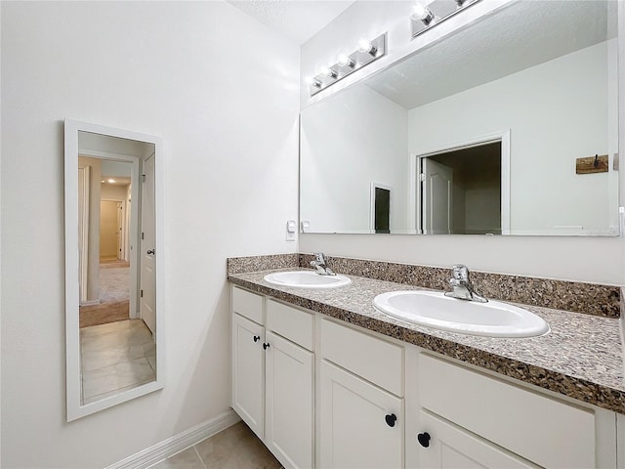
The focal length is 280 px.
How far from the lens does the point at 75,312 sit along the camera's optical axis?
1.18m

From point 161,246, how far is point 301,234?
0.93 metres

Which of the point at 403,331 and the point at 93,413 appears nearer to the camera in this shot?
the point at 403,331

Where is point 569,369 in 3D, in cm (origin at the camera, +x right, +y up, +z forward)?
(50, -26, 55)

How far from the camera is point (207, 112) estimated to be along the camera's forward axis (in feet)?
5.24

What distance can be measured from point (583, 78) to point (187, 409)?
2253 mm

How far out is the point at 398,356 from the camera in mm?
816

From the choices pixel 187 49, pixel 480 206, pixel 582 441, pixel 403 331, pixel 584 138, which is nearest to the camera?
pixel 582 441

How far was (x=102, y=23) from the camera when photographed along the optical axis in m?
1.27

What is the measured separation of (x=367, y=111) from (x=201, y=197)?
1078 mm

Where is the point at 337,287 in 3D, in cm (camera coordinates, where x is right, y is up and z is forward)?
(12, -25, 132)

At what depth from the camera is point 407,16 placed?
1425 millimetres

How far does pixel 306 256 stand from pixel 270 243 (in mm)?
273

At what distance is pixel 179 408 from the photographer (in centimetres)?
149

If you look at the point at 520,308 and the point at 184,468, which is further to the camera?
the point at 184,468

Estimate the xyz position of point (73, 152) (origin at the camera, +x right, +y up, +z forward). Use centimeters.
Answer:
(-99, 34, 117)

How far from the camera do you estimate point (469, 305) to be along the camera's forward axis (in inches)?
41.7

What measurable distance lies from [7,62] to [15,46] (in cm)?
7

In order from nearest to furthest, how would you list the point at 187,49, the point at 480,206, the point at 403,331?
1. the point at 403,331
2. the point at 480,206
3. the point at 187,49

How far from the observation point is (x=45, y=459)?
113cm

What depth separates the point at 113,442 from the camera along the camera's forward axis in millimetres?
1290

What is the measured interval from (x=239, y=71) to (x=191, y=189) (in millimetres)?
805

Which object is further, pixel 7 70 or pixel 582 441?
pixel 7 70
